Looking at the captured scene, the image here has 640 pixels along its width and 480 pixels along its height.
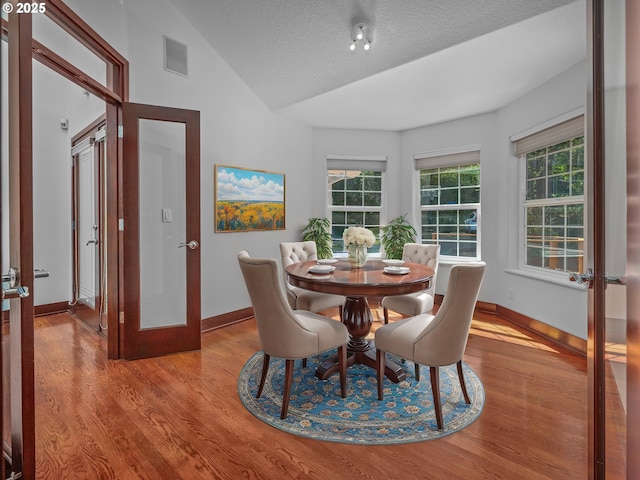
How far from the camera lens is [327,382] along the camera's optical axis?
249 centimetres

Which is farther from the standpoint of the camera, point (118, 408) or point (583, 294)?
point (583, 294)

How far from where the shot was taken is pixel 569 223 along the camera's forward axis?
3.34 metres

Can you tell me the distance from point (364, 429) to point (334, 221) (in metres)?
3.52

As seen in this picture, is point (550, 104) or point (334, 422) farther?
point (550, 104)

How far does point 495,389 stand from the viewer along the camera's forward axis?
7.72ft

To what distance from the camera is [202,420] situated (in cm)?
199

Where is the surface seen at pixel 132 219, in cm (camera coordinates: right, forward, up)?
(-152, 284, 17)

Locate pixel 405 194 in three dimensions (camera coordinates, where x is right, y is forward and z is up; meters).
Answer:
(1.25, 5.13, 0.67)

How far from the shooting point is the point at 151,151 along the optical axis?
300 centimetres

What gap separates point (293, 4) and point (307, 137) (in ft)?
7.99

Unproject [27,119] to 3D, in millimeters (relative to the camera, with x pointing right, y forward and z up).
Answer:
(-1132, 1356, 466)

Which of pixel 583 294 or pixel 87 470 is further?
pixel 583 294

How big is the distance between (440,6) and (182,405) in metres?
3.11

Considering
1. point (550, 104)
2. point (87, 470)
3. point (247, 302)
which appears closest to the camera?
point (87, 470)

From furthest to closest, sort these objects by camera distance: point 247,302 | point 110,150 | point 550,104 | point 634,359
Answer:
1. point 247,302
2. point 550,104
3. point 110,150
4. point 634,359

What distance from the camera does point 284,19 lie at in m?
2.73

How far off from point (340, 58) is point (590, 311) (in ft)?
9.21

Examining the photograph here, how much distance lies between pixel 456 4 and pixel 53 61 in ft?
8.44

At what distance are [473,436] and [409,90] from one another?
3202 mm

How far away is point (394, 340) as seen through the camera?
2.12 meters

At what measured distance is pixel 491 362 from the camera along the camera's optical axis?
9.20 ft

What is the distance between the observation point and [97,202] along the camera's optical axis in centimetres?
346
